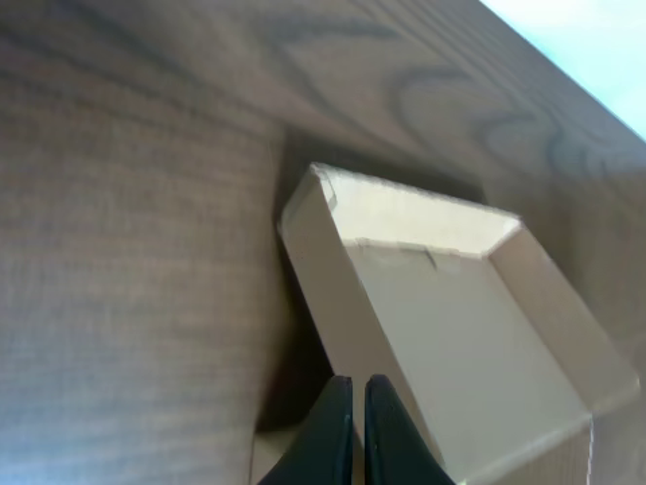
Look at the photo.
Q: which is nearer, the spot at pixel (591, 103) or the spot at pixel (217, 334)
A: The spot at pixel (217, 334)
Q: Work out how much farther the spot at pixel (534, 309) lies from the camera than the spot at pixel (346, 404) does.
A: 21.5 centimetres
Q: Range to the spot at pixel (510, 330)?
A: 27.4 centimetres
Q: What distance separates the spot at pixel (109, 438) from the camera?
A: 18.0 centimetres
